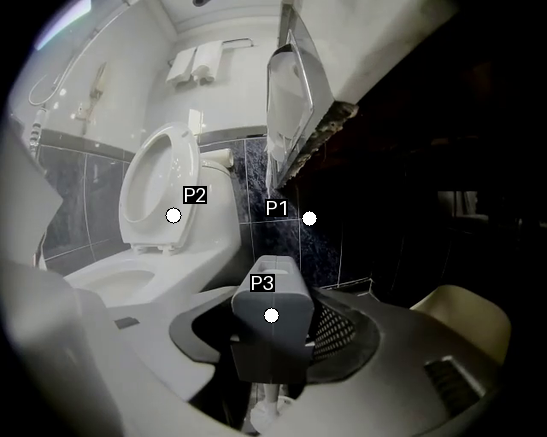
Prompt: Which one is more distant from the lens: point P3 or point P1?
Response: Point P1

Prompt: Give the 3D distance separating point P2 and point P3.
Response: 34.1 centimetres

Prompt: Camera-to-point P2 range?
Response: 27.7 centimetres

